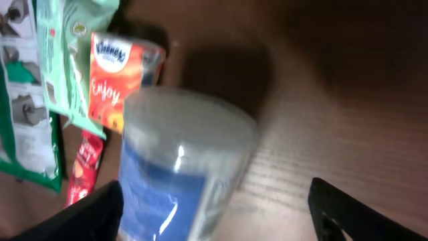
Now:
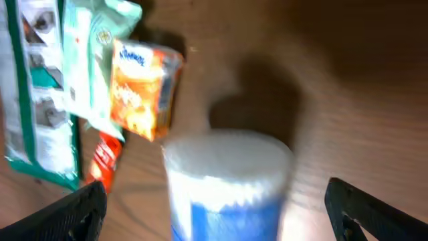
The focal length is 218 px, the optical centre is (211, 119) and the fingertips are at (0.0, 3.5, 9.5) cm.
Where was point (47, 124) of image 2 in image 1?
[25, 121]
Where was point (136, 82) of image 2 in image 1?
[114, 78]
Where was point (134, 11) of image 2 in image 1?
[111, 0]
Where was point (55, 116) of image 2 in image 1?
[32, 112]
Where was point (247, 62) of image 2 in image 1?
[230, 58]
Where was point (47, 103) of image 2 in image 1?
[24, 98]
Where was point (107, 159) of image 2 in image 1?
[89, 158]
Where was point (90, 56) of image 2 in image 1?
[66, 49]
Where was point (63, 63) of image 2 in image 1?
[39, 57]
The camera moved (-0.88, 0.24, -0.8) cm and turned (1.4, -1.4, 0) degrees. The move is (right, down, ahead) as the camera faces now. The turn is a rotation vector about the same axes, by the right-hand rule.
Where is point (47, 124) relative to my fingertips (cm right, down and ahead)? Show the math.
Same point in image 1: (25, 121)
Lens distortion: small
With the camera's turn undone = (25, 121) rotated by (-1.4, 1.4, 0) degrees = (34, 126)
Parallax in x = 34 - 47 = -13 px
Pixels from centre = 34 - 211 = -177 px
Depth = (focal length * move right - pixels from centre * move ahead) / parallax = (218 * (-0.88) - (-177) * (-0.8)) / (-13) = (-191.84 - 141.6) / (-13) = -333.44 / (-13) = 25.6 cm
Right of the camera ~ -19.6 cm
Down from the camera ~ 0.6 cm
Offset = (right, down, depth) - fingertips = (-19.6, 0.6, 25.6) - (0.0, 3.5, 9.5) = (-19.6, -2.9, 16.1) cm
Between the fingers? no
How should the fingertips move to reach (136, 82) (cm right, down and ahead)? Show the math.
Same point in image 1: (114, 78)
Lens distortion: small
With the camera's turn undone = (114, 78) rotated by (-1.4, 1.4, 0) degrees = (121, 84)
Parallax in x = 121 - 136 = -15 px
Pixels from centre = 121 - 211 = -90 px
Depth = (focal length * move right - pixels from centre * move ahead) / parallax = (218 * (-0.88) - (-90) * (-0.8)) / (-15) = (-191.84 - 72) / (-15) = -263.84 / (-15) = 17.6 cm
Right of the camera = (x - centre x) * depth / focal length = (136 - 211) * 17.6 / 218 = -6.1 cm
Down from the camera = (y - centre y) * depth / focal length = (82 - 119) * 17.6 / 218 = -3.0 cm
Offset = (right, down, depth) - fingertips = (-6.1, -3.0, 17.6) - (0.0, 3.5, 9.5) = (-6.1, -6.5, 8.1) cm
Between the fingers? no
